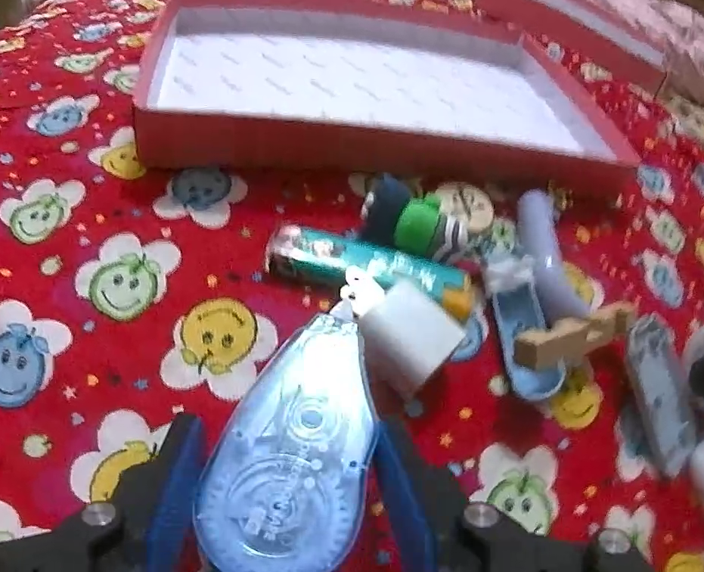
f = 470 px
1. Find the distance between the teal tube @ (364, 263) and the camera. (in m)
0.17 m.
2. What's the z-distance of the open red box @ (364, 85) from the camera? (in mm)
269 mm.
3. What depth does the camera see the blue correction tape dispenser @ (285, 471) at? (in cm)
11 cm.
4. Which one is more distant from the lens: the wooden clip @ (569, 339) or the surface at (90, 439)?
The wooden clip @ (569, 339).
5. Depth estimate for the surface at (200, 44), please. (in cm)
27 cm.
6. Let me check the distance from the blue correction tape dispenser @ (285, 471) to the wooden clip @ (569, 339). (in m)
0.11 m.
